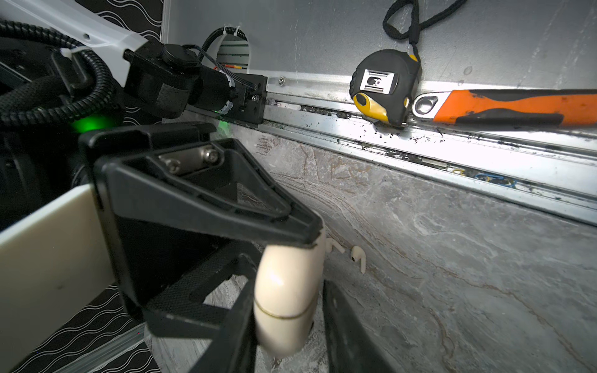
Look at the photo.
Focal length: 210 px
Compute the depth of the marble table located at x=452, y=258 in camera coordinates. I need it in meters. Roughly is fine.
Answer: about 0.21 m
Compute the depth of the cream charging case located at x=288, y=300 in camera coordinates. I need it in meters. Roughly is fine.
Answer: about 0.07 m
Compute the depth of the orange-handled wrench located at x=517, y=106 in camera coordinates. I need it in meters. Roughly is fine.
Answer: about 0.16 m
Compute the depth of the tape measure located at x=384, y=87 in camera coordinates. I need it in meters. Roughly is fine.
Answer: about 0.20 m
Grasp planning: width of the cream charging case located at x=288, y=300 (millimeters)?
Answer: about 23 mm
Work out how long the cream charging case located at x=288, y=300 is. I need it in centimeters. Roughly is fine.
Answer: about 4 cm
